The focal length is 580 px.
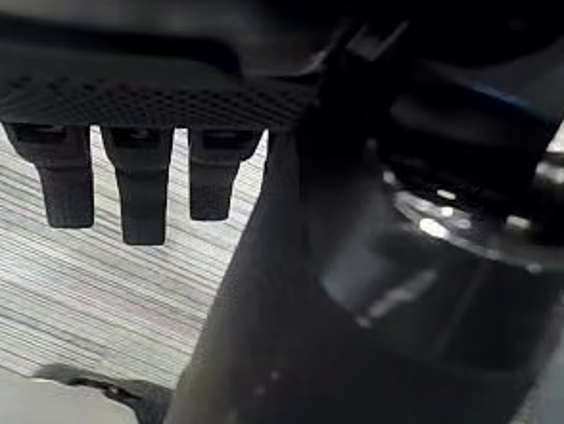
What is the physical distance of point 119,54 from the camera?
0.065m

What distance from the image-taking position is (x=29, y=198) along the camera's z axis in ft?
1.860

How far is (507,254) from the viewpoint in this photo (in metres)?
0.072

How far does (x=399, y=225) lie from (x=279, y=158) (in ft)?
0.076

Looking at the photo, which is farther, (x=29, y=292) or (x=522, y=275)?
(x=29, y=292)

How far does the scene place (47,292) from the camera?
55.6cm

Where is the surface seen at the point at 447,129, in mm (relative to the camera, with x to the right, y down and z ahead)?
(20, -10, 74)

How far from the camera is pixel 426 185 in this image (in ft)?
0.244

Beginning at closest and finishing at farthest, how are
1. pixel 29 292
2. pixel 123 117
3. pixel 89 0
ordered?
pixel 89 0 → pixel 123 117 → pixel 29 292

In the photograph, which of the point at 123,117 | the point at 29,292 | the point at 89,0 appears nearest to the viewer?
the point at 89,0

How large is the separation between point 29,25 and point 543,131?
0.061 metres

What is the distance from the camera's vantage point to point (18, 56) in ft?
0.211

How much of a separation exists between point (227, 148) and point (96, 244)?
0.494m

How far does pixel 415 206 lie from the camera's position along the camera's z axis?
0.238 feet

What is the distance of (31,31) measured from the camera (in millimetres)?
60

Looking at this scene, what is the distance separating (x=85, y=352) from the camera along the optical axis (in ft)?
1.833

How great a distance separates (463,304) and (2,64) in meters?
0.061

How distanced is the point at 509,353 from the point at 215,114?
5.0 cm

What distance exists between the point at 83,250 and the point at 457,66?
55.7 cm

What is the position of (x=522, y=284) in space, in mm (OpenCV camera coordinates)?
(28, 9, 73)

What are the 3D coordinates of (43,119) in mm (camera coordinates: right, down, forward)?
(-37, -14, 87)

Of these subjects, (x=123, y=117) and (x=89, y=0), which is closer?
(x=89, y=0)
